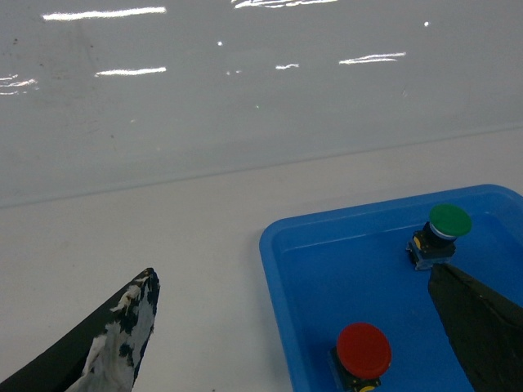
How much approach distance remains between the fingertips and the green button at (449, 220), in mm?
188
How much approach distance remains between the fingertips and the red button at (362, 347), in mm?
75
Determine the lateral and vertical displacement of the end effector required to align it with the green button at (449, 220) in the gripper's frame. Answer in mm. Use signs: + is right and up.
(162, -101)
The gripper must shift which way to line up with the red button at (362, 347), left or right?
right
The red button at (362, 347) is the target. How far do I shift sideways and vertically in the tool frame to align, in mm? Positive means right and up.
(56, -133)
